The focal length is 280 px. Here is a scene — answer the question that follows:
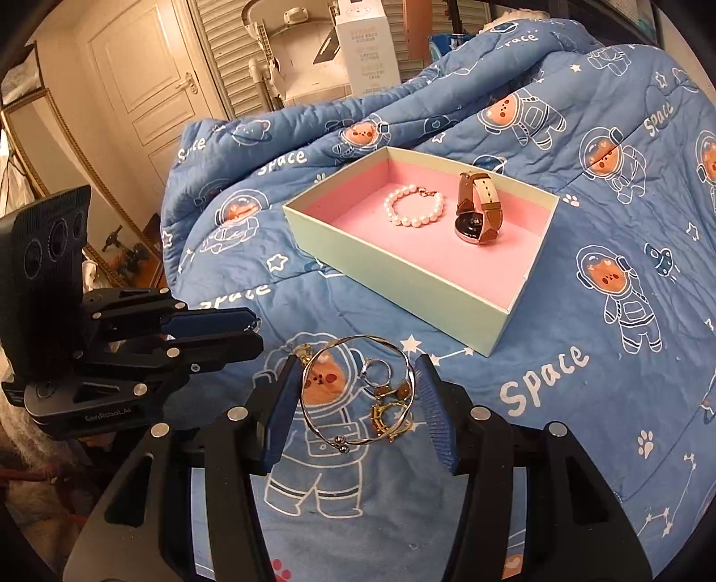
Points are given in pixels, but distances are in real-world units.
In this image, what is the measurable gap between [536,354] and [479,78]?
1.133 feet

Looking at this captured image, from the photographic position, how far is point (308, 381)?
0.17 metres

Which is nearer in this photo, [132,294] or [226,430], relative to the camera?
[226,430]

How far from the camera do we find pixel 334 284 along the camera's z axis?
0.23 metres

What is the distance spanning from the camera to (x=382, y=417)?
0.496ft

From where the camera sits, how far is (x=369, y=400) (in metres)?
0.16

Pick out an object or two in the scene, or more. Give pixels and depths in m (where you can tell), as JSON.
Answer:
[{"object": "watch", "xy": [477, 215]}, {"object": "blue quilt", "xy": [560, 314], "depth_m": 0.165}, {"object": "box", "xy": [389, 278], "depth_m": 0.184}]

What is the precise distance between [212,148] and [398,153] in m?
0.26

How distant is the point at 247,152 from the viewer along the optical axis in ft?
1.10

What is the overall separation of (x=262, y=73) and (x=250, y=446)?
1.44m

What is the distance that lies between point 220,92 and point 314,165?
1309 millimetres

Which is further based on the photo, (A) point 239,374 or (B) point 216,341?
(A) point 239,374

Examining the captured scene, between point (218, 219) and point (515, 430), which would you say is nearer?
point (515, 430)

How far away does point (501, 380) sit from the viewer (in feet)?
0.49

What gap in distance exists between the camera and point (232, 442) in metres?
0.06

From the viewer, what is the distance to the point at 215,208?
1.063 feet

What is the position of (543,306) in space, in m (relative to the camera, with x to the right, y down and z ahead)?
(0.140, 0.013, 0.174)

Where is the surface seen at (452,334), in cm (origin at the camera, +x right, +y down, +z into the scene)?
(6.3, 3.0, 17.3)
